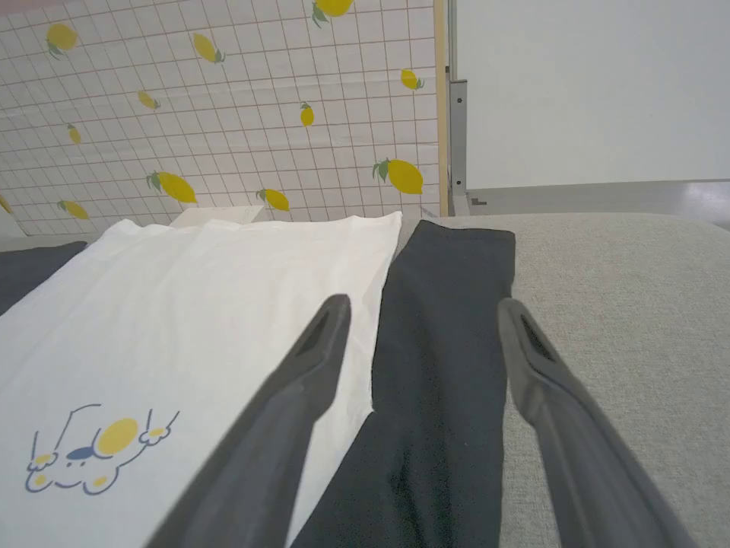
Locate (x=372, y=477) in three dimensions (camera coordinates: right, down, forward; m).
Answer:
(0.004, 0.102, 0.189)

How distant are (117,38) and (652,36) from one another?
1.176 m

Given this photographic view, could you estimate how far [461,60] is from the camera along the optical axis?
88.4 centimetres

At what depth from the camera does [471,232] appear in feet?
1.188

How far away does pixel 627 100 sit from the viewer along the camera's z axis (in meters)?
0.860

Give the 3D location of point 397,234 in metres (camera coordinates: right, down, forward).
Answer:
(0.035, -0.041, 0.391)

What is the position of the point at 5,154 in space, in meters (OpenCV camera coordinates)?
(-0.939, -0.314, 1.045)

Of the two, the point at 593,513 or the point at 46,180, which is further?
the point at 46,180

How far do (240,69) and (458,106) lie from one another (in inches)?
20.06

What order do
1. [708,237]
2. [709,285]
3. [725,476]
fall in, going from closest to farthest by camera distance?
[725,476] → [709,285] → [708,237]

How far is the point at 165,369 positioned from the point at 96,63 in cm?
89.6

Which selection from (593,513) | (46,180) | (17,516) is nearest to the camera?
(593,513)

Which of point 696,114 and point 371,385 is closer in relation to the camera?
point 371,385

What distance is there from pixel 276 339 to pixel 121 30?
87.2 cm

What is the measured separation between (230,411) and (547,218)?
1.143 ft

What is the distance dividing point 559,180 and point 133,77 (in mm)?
1087

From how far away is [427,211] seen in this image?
93.9cm

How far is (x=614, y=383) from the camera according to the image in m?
0.214

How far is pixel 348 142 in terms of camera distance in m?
0.867

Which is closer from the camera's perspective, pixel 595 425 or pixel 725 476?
pixel 595 425

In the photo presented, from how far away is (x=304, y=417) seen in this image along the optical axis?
0.078 metres

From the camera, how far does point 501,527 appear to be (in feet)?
0.541

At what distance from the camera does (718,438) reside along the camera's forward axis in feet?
0.580
